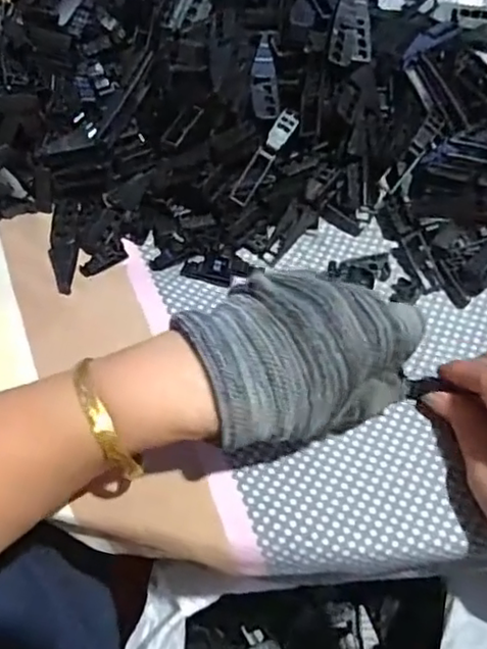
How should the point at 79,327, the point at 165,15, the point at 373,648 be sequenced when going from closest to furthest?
the point at 79,327, the point at 165,15, the point at 373,648

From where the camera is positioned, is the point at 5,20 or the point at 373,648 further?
the point at 373,648

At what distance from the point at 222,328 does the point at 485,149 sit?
0.234 metres

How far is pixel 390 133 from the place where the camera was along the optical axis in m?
0.402

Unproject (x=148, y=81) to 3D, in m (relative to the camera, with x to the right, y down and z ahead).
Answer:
(-0.059, -0.150, 0.384)

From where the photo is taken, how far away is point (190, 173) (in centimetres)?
38.3

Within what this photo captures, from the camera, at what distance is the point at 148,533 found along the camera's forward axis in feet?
1.060

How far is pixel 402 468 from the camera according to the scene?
1.092ft

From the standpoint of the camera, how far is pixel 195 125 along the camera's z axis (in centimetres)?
37.9

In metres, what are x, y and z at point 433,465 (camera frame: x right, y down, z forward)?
(0.094, 0.070, 0.334)

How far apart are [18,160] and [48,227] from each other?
0.168 feet

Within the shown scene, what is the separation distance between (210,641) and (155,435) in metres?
0.517

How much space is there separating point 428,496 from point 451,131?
0.228 m

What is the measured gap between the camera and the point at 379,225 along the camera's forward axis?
405 mm

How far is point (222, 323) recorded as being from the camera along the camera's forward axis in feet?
0.899

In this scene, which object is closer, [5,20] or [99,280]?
[99,280]

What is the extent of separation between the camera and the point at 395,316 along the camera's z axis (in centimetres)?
28.7

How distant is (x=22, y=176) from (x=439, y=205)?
26.3 cm

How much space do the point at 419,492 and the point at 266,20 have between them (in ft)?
0.979

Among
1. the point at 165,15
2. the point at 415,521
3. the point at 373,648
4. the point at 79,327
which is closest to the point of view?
the point at 415,521

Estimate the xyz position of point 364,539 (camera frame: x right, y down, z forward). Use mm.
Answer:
(57, 102, 317)

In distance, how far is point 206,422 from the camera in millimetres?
265

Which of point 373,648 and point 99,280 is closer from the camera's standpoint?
point 99,280
